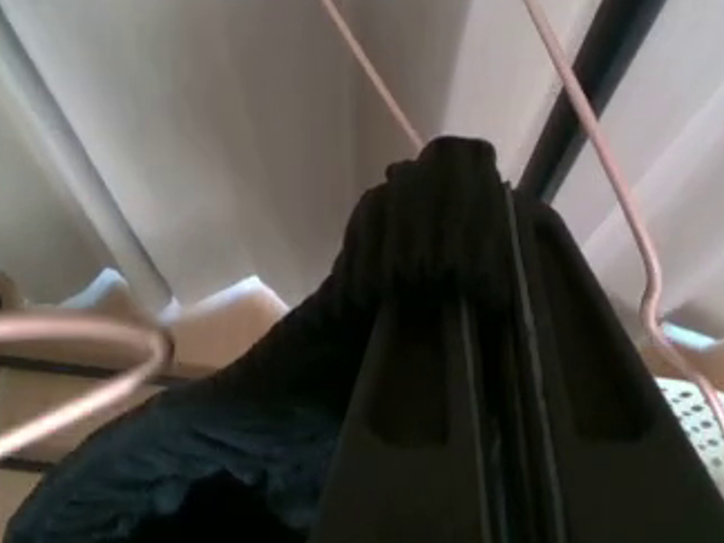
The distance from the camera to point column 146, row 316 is 132 centimetres.
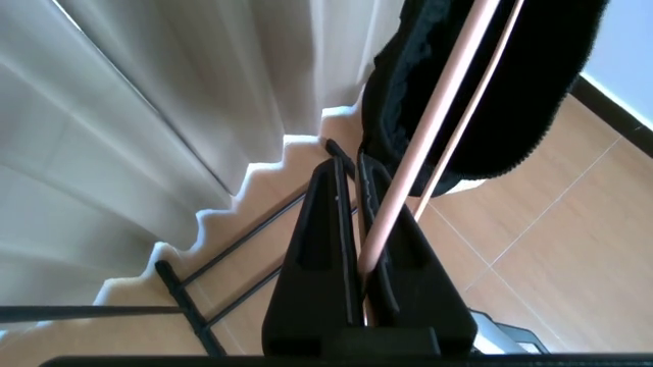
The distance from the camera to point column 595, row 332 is 112 centimetres.
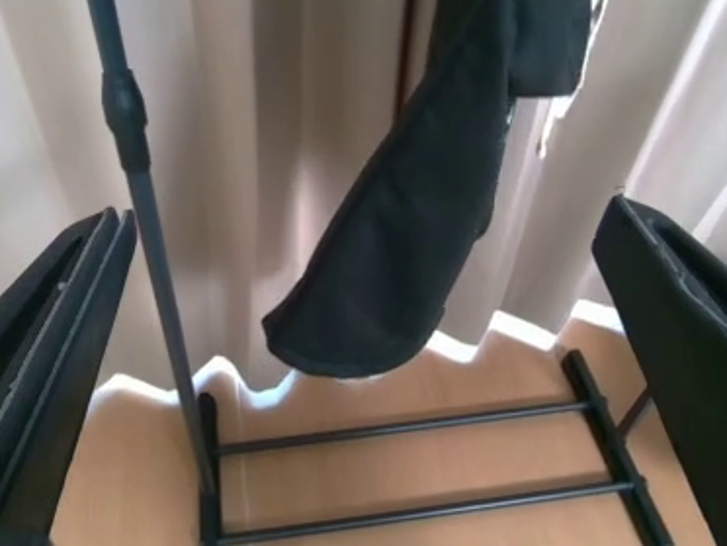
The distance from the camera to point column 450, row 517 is 117 centimetres.
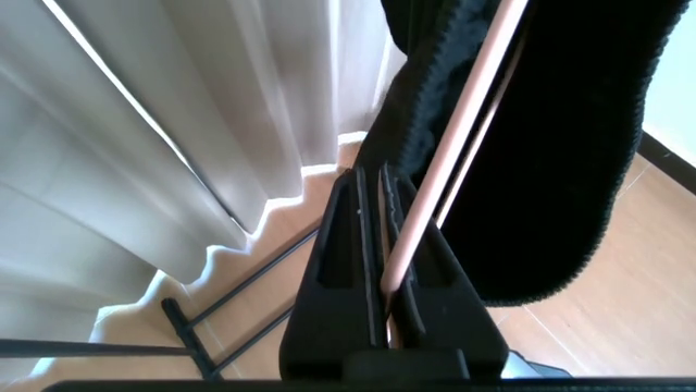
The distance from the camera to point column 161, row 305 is 117 centimetres.
